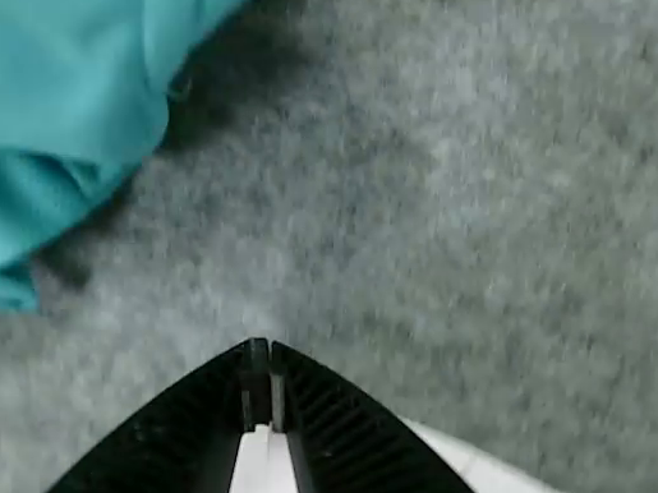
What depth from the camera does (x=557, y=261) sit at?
146 millimetres

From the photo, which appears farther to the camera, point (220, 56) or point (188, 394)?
point (220, 56)

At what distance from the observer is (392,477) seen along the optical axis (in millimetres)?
88

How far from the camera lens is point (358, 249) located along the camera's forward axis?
14.2cm

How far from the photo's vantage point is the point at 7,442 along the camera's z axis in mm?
134

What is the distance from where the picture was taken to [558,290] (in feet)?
0.48

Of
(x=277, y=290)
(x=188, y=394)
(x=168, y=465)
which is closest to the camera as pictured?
(x=168, y=465)

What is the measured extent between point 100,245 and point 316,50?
71 mm

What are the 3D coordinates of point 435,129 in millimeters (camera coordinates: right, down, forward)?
(26, -28, 144)

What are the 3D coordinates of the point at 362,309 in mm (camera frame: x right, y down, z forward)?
(8, 15, 142)

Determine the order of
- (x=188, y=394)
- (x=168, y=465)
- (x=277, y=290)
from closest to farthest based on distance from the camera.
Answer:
(x=168, y=465) < (x=188, y=394) < (x=277, y=290)

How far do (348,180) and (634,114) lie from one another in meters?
0.07

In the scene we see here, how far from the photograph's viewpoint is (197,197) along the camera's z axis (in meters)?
0.14

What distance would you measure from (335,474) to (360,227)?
0.220 ft

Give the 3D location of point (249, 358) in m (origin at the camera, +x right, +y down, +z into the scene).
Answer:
(-0.017, 0.024, 0.124)

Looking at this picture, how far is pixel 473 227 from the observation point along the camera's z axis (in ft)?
0.47

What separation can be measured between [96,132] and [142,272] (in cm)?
4.1

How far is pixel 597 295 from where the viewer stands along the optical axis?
14.6 centimetres

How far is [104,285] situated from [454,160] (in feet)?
0.30

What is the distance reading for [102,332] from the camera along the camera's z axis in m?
0.14

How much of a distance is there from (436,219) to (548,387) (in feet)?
0.16

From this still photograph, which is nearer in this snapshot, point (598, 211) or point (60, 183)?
point (60, 183)

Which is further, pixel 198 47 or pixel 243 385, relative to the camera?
pixel 198 47
